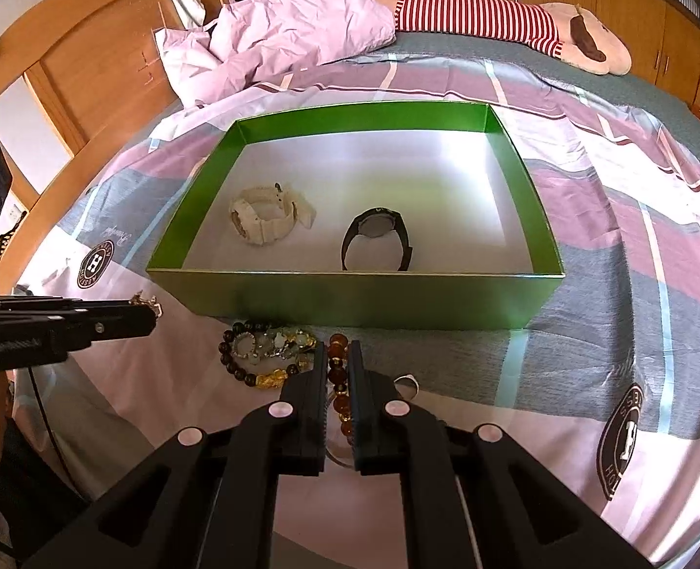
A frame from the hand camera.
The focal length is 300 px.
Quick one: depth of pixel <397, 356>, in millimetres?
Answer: 199 millimetres
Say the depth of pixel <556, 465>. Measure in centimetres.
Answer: 13.8 centimetres
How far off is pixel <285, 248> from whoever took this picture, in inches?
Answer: 10.4 inches
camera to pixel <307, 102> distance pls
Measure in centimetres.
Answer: 42.6 centimetres
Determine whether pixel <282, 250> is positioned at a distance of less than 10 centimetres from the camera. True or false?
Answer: false
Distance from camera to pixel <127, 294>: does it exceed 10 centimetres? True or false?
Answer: true
